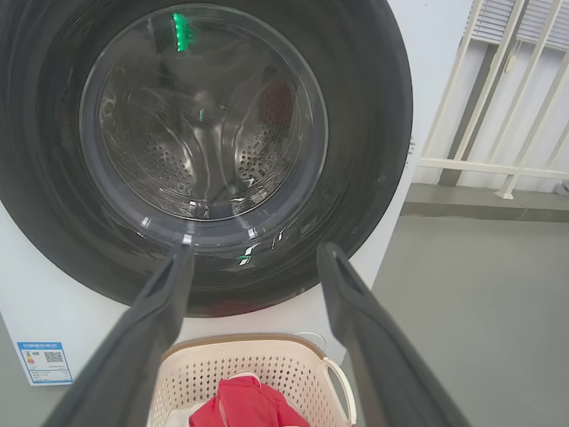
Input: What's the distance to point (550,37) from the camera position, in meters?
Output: roughly 1.348 m
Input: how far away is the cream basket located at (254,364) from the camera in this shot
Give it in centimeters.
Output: roughly 56.4 cm
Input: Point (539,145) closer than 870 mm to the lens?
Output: no
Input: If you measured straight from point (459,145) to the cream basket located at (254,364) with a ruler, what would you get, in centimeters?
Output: roughly 150.5 cm
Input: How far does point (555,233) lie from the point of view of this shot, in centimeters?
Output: roughly 172.6 cm
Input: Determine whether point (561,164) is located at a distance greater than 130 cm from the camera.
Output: yes
